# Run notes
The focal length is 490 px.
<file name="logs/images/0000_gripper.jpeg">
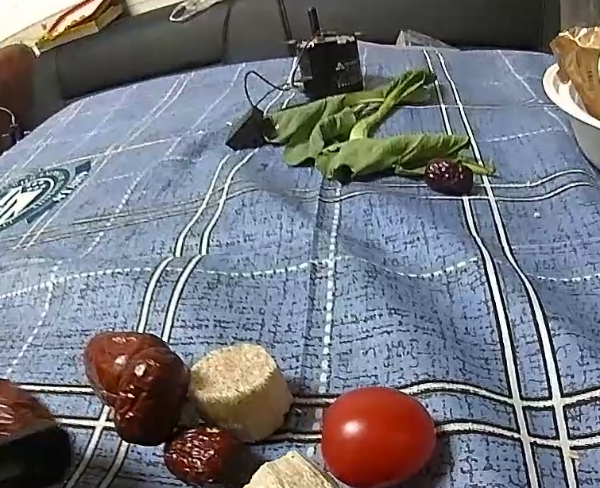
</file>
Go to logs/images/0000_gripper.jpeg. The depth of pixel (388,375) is sixteen centimetres.
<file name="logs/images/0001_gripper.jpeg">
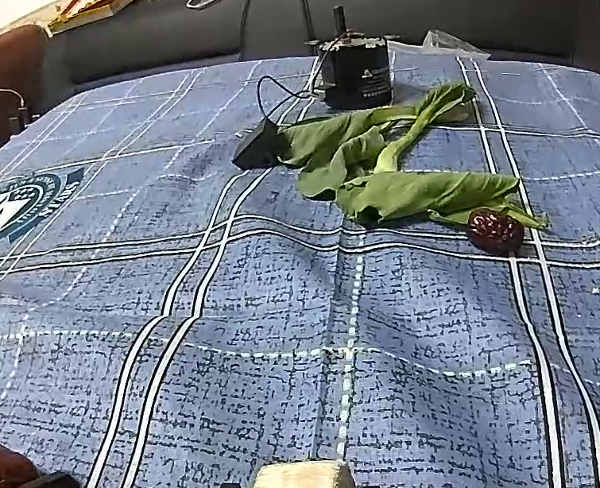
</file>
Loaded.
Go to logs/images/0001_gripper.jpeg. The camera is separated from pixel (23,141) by fifty-two centimetres.
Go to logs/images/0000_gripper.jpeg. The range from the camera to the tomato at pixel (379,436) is twelve centimetres.
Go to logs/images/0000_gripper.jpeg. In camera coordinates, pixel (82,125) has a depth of fifty-seven centimetres.
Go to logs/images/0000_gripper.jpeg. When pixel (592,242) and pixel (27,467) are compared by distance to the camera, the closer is pixel (27,467).
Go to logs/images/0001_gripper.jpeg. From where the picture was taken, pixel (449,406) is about fourteen centimetres away.
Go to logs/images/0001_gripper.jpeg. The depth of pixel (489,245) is twenty-one centimetres.
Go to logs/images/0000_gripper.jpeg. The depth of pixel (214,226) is twenty-six centimetres.
